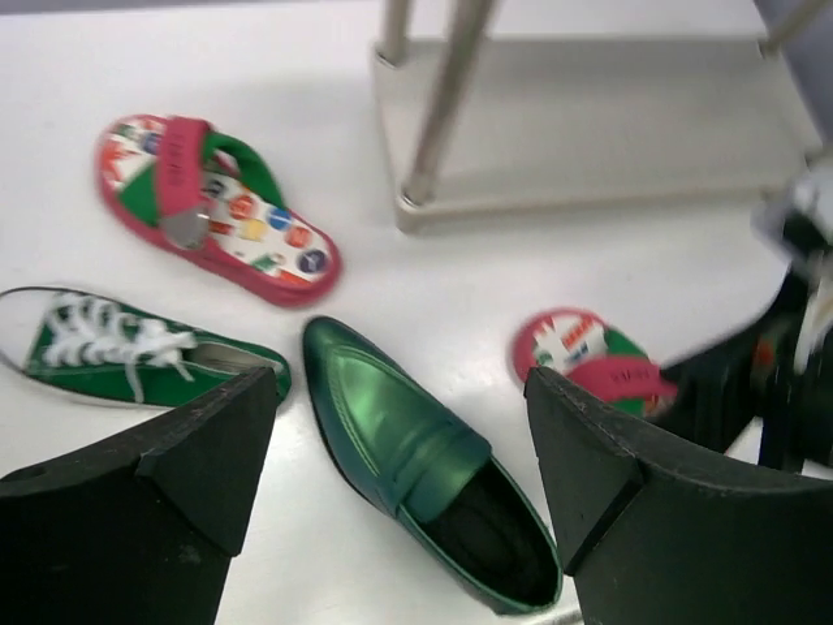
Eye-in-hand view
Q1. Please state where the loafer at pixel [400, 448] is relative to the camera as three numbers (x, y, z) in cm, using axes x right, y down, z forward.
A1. (-1.6, 10.2, 40.4)

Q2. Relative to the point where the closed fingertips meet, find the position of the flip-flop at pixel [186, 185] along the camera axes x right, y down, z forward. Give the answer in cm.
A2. (-19.1, -12.9, 27.7)

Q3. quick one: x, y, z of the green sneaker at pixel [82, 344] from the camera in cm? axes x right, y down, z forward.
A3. (-26.5, 1.9, 39.5)

